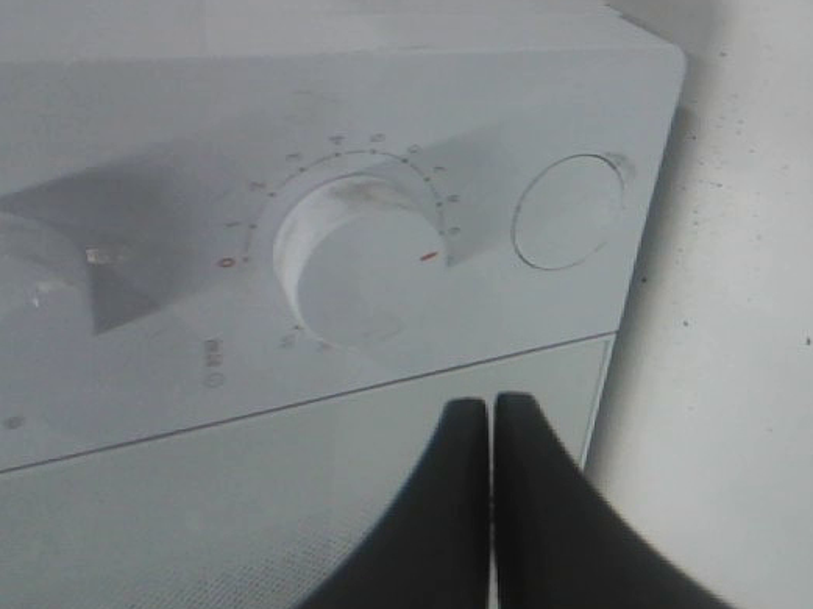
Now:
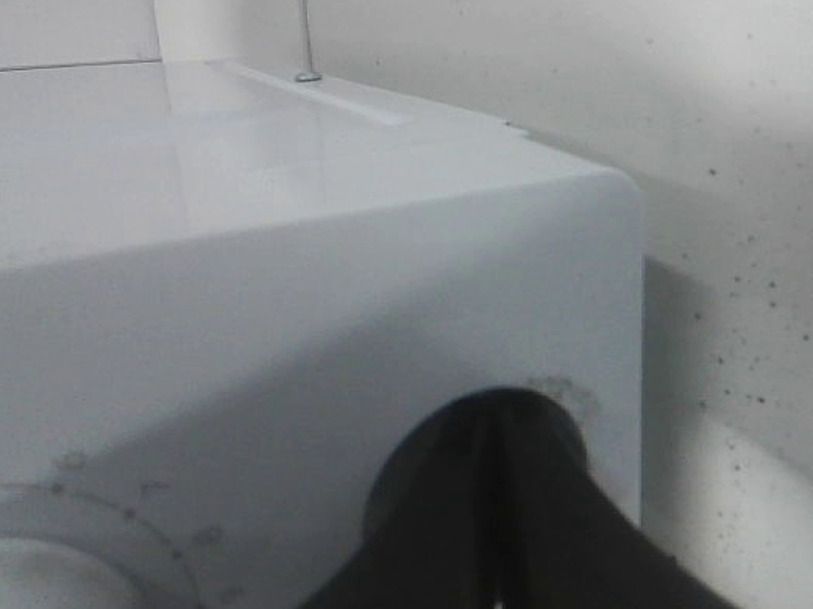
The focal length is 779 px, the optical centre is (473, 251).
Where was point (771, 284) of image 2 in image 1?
[740, 122]
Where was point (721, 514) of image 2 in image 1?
[681, 249]
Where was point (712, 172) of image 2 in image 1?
[722, 54]
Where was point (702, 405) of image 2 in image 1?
[683, 188]
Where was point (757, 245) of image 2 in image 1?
[738, 100]
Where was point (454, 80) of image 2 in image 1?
out of view
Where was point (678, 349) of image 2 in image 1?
[677, 155]
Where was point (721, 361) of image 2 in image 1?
[702, 163]
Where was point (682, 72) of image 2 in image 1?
out of view
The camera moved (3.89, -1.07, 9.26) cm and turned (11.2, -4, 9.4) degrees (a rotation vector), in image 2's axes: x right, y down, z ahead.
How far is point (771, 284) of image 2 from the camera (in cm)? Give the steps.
Match in image 1: (740, 122)
Lens distortion: small
Without the rotation = (740, 122) rotated by (-11.2, 4, -9.4) degrees = (784, 227)
Disparity in y = 227 - 284 = -57 px
Pixels from centre = 227 - 251 = -24 px
Depth = (focal length * move down - pixels from centre * move ahead) / disparity = (779 * (-1.07) - (-24) * 9.26) / (-57) = (-833.53 - (-222.24)) / (-57) = -611.29 / (-57) = 10.7 cm
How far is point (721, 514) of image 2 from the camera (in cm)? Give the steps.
Match in image 1: (681, 249)
Lens distortion: small
Without the rotation = (681, 249) rotated by (-11.2, 4, -9.4) degrees = (753, 364)
Disparity in y = 364 - 514 = -150 px
Pixels from centre = 364 - 251 = 113 px
Depth = (focal length * move down - pixels from centre * move ahead) / disparity = (779 * (-1.07) - 113 * 9.26) / (-150) = (-833.53 - 1046.38) / (-150) = -1879.91 / (-150) = 12.5 cm
